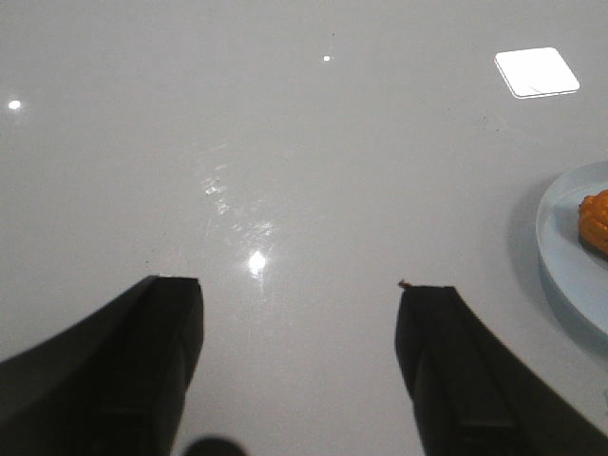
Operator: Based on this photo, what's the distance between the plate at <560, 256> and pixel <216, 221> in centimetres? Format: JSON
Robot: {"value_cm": 28.6}
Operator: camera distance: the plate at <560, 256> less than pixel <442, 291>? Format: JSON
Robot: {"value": false}
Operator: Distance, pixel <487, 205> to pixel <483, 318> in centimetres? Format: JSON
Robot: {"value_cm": 10.8}
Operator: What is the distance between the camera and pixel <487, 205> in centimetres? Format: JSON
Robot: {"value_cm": 41.1}
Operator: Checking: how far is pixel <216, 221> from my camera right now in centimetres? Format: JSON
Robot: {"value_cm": 41.3}
